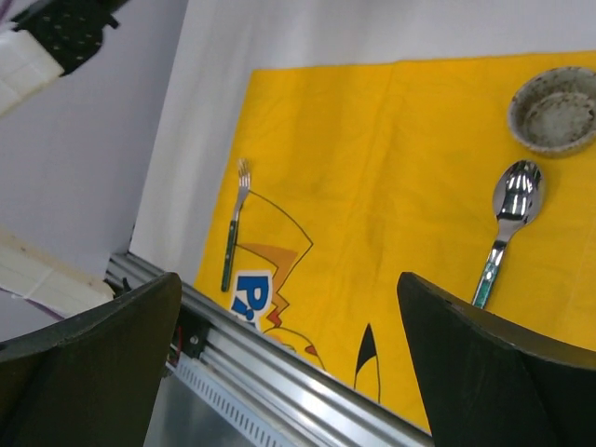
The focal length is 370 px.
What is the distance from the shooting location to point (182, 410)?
0.62 meters

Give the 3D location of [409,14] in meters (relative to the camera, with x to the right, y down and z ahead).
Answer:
(0.136, -0.260, 0.441)

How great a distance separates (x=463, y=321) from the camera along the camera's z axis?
94 millimetres

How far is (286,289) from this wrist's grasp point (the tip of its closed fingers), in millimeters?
365

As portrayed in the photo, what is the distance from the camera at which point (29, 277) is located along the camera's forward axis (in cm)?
44.6

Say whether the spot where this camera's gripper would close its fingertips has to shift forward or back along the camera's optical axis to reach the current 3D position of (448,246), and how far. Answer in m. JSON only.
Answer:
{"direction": "forward", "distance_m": 0.228}

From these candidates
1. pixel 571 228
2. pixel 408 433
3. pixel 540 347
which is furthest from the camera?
pixel 408 433

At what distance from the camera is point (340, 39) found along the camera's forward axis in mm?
505

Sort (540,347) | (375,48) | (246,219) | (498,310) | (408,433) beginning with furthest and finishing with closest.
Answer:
1. (246,219)
2. (375,48)
3. (408,433)
4. (498,310)
5. (540,347)

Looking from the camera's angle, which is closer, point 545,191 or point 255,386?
point 545,191

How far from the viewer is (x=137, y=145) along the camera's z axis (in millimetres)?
851

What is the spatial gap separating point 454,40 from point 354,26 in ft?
0.49

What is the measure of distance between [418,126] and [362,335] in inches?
9.85

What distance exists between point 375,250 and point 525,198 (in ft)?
0.54

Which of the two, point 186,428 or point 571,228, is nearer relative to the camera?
point 571,228

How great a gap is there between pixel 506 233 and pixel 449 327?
0.943 feet

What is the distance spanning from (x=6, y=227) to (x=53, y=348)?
32.13 inches

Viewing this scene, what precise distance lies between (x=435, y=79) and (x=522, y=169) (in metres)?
0.15

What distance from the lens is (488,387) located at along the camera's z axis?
0.08 m

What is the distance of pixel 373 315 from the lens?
420 mm

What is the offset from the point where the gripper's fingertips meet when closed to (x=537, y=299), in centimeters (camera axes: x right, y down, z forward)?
(21.8, 4.5, 17.3)

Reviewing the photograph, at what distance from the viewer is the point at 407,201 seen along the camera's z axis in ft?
1.35

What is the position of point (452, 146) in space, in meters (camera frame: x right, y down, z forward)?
(0.165, -0.086, 0.388)

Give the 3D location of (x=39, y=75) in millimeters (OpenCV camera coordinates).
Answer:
(-262, -153, 365)

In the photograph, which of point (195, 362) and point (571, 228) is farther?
point (195, 362)

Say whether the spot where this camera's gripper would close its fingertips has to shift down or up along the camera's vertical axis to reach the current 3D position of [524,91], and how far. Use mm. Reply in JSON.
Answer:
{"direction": "up", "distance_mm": 139}

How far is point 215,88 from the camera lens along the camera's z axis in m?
0.68
